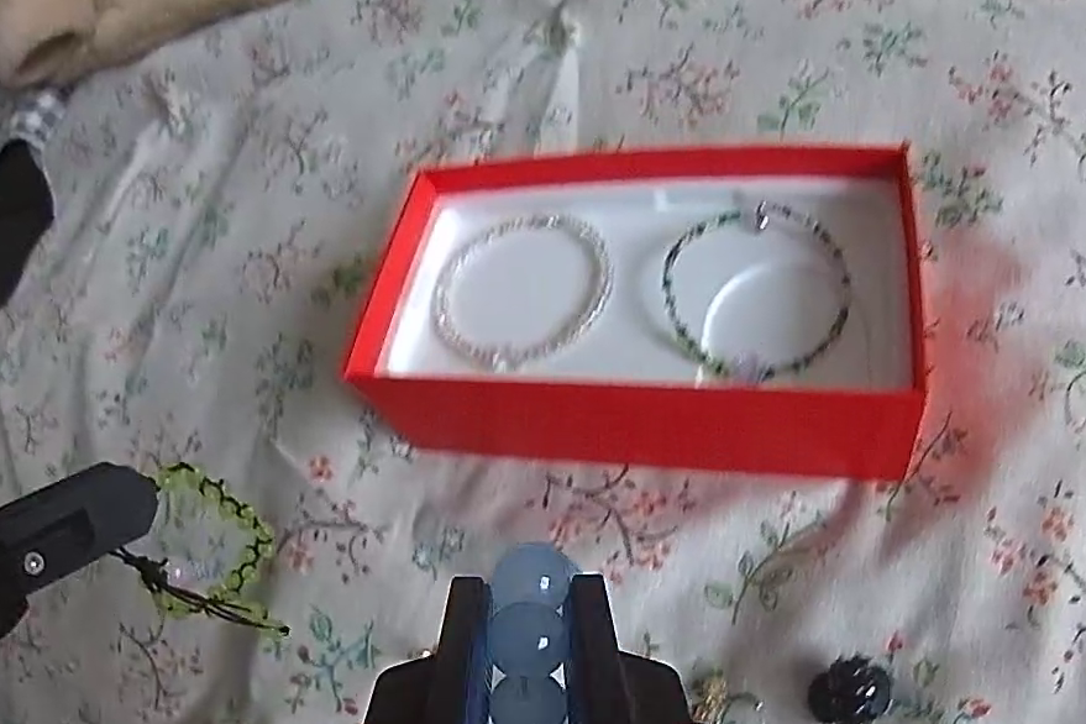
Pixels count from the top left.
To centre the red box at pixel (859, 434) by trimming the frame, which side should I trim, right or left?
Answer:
Left
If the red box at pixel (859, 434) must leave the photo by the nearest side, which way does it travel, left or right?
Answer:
Right
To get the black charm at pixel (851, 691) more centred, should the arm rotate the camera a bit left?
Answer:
No
